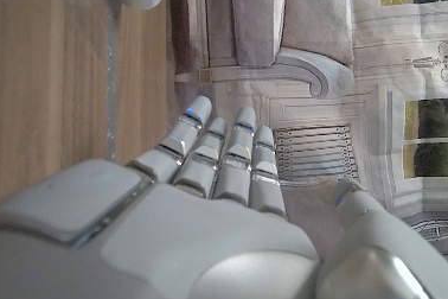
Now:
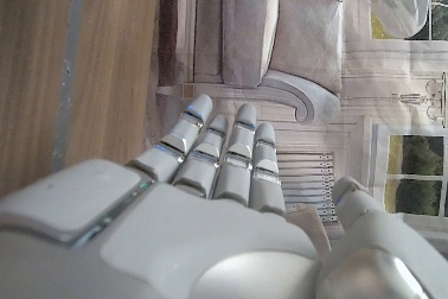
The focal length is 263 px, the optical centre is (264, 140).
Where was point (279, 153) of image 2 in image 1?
[296, 130]
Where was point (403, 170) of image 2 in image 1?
[420, 134]
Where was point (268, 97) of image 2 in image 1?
[283, 75]
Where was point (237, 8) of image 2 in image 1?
out of view
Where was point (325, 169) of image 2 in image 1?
[343, 140]
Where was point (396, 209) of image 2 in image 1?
[415, 174]
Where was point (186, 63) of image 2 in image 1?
[201, 49]
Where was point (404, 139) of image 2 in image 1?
[419, 104]
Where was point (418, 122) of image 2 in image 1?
[433, 86]
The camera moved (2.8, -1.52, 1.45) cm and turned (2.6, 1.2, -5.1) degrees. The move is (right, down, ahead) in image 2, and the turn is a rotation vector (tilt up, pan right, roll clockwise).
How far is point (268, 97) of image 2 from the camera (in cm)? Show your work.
Match in image 1: (283, 75)
Lens distortion: small, but non-square pixels can throw off triangulation
Estimated depth ~ 52.8 cm
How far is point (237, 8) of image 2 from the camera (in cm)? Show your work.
Match in image 1: out of view, so can't triangulate
Estimated depth ~ 50.6 cm
